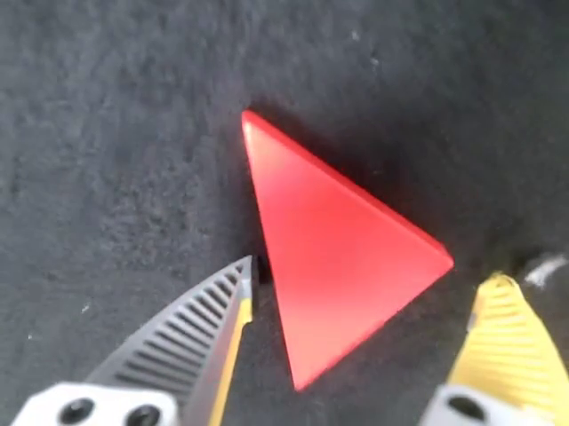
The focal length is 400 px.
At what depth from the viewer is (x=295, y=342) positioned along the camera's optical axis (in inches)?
4.82

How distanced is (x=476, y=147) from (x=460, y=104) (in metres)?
0.012

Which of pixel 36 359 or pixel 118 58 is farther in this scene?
pixel 36 359

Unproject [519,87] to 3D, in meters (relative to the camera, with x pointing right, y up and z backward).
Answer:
(0.049, 0.024, -0.082)

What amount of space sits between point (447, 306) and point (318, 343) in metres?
0.040

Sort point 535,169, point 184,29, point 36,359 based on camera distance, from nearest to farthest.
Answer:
1. point 184,29
2. point 535,169
3. point 36,359

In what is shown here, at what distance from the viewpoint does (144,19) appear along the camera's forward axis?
73 millimetres

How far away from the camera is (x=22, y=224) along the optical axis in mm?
98

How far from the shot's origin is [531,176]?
0.095 m

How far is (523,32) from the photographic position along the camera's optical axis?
0.076m

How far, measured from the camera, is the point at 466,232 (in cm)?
10.4

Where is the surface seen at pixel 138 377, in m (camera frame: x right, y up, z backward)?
(-0.027, -0.034, -0.081)

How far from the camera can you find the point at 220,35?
7.4 centimetres

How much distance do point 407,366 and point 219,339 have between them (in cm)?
7.2

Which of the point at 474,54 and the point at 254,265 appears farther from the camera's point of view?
the point at 254,265

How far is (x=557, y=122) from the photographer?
0.285 ft

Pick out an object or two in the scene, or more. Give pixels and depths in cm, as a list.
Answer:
- red triangle (330, 240): 10.2 cm

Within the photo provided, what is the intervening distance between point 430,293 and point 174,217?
0.244 ft
